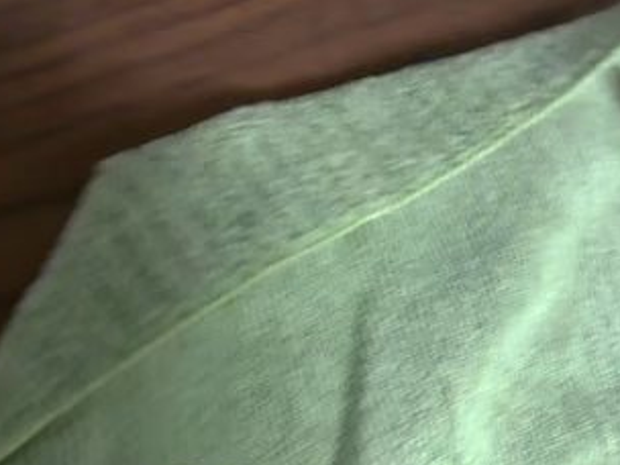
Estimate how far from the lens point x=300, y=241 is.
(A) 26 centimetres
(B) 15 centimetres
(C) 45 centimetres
(B)

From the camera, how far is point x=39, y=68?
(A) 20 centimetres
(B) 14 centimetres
(B)

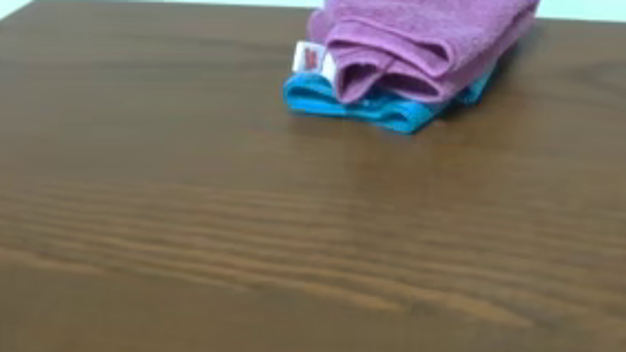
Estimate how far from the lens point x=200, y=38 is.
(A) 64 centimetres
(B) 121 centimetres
(A)

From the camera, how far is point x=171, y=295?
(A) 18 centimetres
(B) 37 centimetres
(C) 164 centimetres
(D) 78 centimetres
(B)

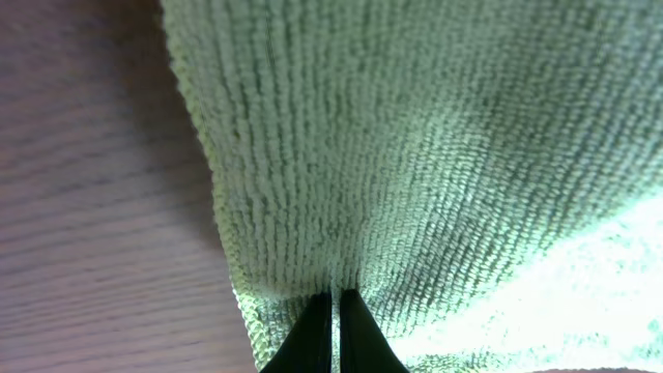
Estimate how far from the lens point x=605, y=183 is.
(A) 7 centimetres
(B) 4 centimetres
(A)

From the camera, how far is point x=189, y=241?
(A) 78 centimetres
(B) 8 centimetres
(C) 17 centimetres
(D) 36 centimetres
(B)

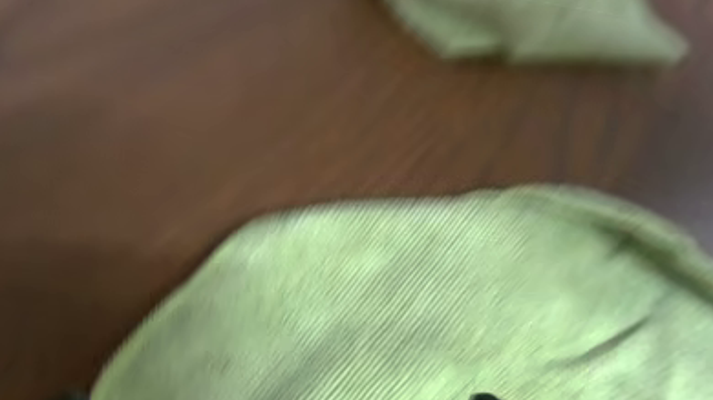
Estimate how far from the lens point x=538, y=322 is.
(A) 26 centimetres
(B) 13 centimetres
(A)

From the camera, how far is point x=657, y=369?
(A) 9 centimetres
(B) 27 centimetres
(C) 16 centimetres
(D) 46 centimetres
(B)

